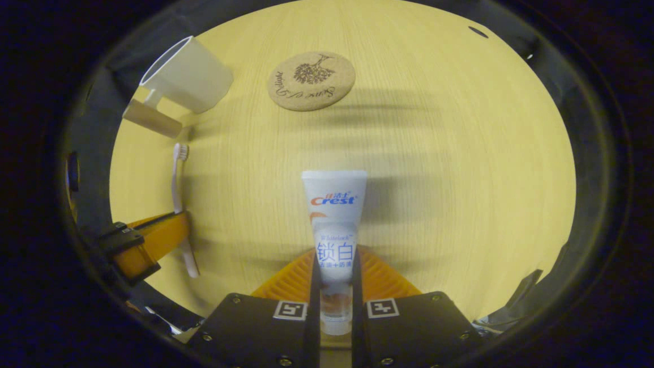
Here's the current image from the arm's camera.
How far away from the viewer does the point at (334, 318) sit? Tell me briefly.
Looks like 12.4 centimetres.
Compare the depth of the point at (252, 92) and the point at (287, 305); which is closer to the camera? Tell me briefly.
Going with the point at (287, 305).
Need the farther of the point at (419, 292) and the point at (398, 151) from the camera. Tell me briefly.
It's the point at (398, 151).
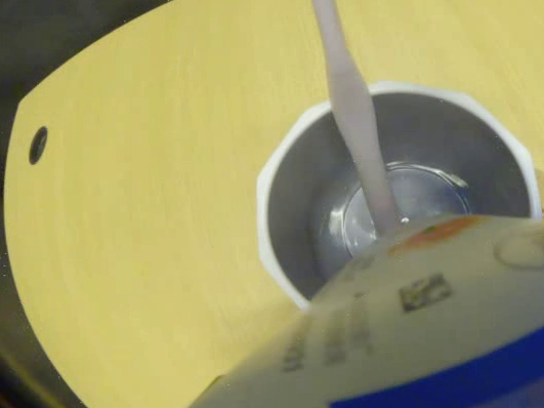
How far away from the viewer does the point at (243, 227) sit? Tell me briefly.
Looks like 22.4 centimetres.
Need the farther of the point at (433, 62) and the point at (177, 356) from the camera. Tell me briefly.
It's the point at (177, 356).
